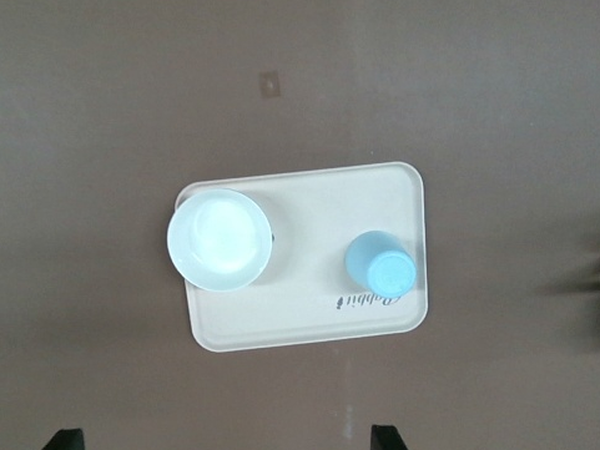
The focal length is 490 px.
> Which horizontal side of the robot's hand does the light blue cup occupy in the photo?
right
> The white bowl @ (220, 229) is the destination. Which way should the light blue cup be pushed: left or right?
left
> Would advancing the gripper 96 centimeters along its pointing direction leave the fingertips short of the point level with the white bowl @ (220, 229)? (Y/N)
N
